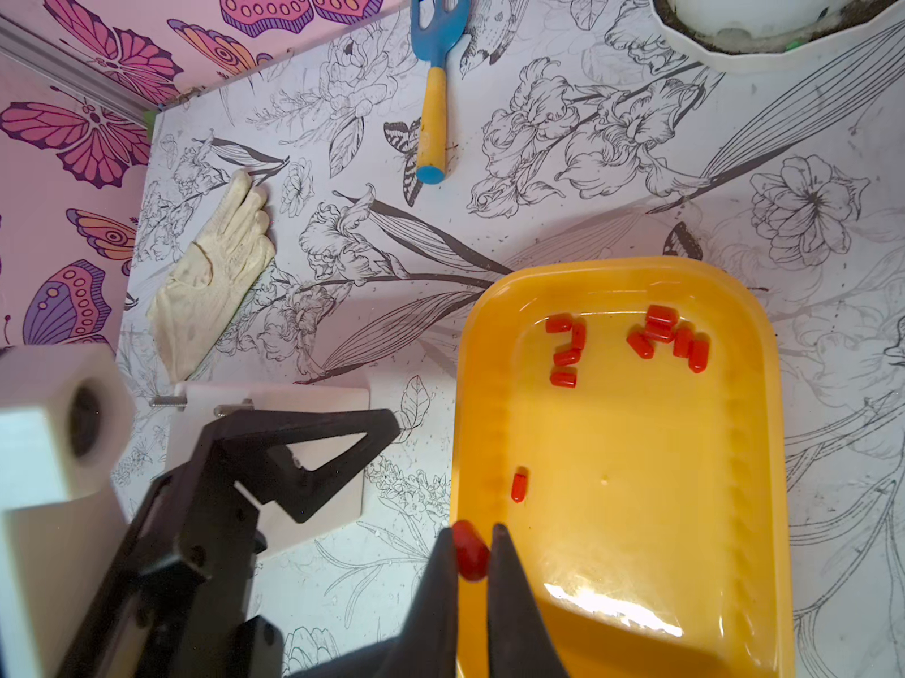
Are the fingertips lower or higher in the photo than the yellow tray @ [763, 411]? Lower.
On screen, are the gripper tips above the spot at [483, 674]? Yes.
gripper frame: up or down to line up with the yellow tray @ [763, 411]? Down.
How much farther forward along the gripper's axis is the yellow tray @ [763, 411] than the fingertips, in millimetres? 82 millimeters.
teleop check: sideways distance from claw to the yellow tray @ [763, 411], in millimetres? 135 millimeters right.
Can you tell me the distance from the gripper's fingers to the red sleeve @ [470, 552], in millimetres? 11 millimeters.
